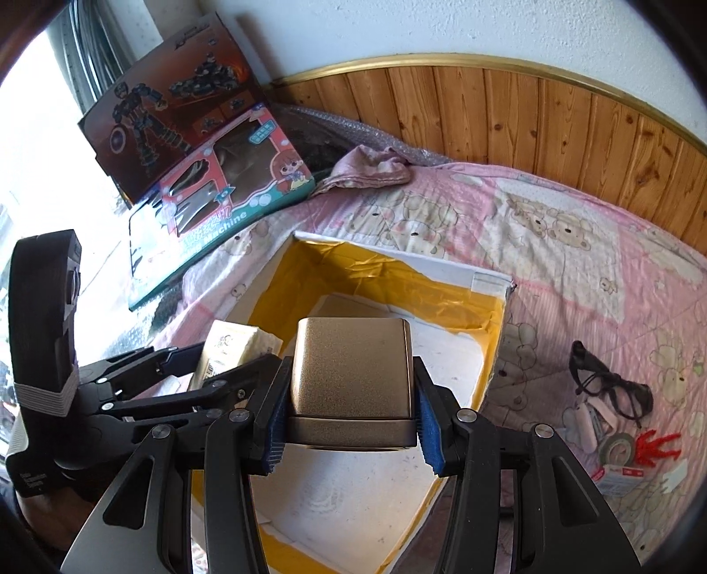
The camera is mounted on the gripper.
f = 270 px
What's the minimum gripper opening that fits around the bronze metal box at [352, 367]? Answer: The real width of the bronze metal box at [352, 367] is roughly 1.8 inches.
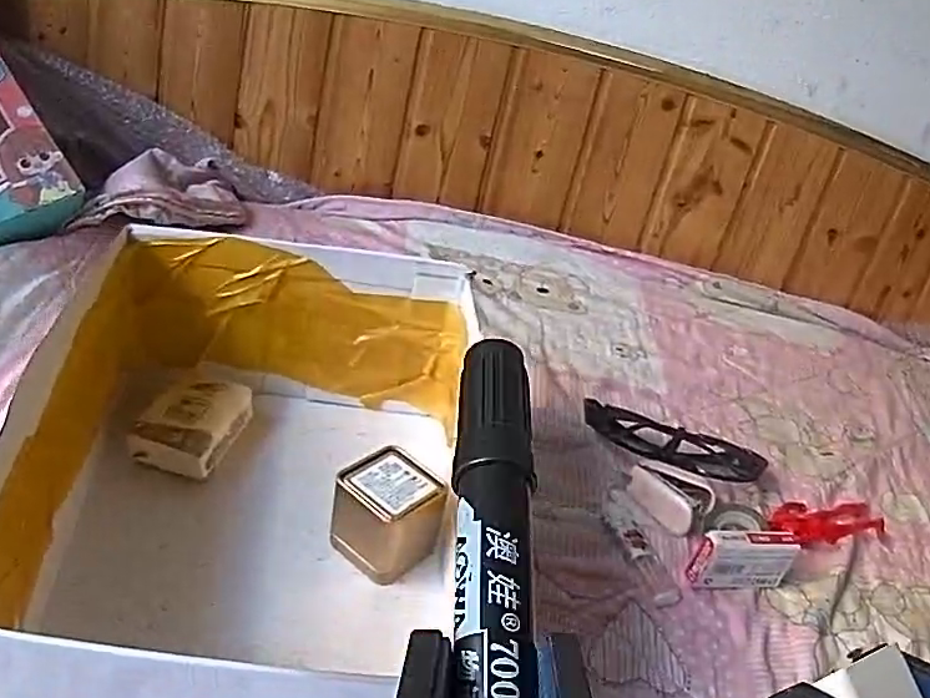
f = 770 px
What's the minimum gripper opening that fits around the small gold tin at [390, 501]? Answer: The real width of the small gold tin at [390, 501] is roughly 2.6 inches.
